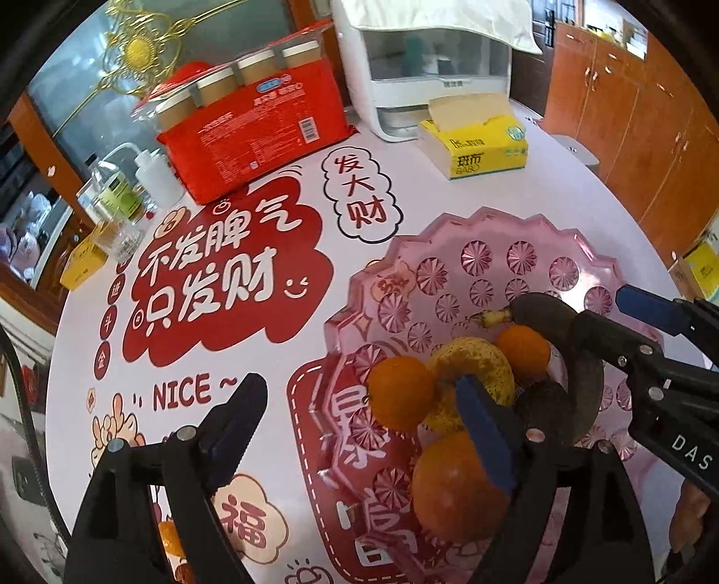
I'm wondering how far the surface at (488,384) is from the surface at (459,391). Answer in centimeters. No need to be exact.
About 5 centimetres apart.

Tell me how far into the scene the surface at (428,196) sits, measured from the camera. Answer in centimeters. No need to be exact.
It's about 31 centimetres away.

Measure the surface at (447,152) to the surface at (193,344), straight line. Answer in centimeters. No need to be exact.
Around 37 centimetres.

